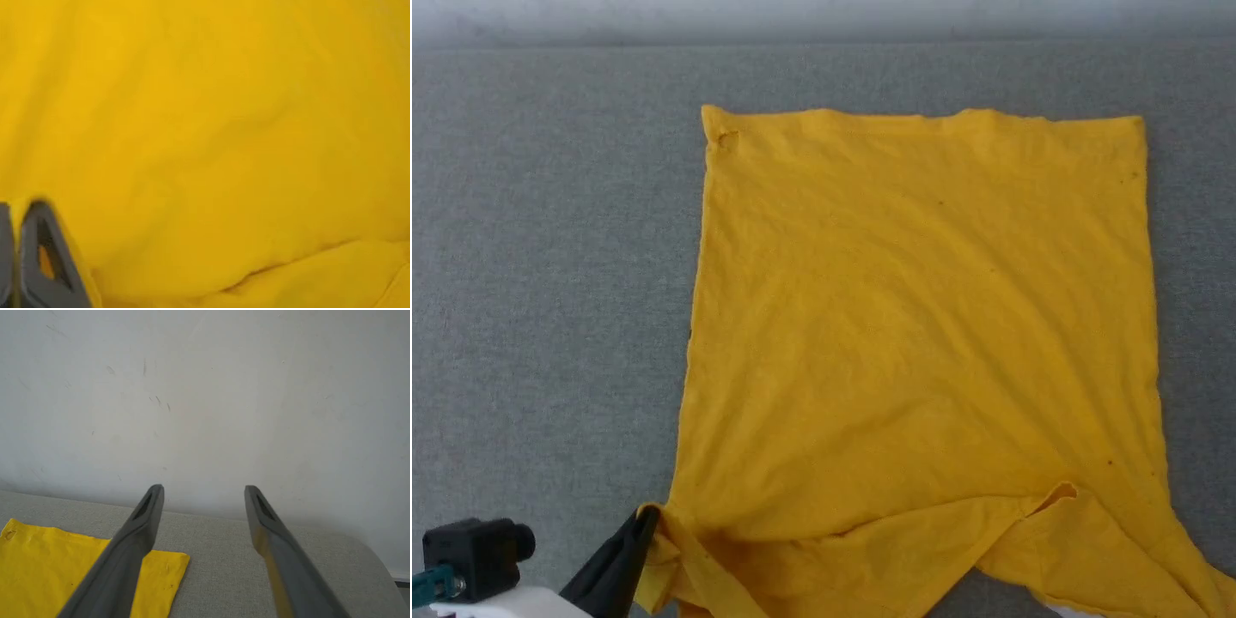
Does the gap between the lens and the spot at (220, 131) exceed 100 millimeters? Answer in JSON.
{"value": true}
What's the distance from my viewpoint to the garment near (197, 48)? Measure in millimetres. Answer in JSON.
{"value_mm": 234}
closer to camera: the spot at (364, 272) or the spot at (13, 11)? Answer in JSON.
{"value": "spot at (13, 11)"}
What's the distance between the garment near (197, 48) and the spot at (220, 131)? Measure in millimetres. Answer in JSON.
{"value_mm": 40}
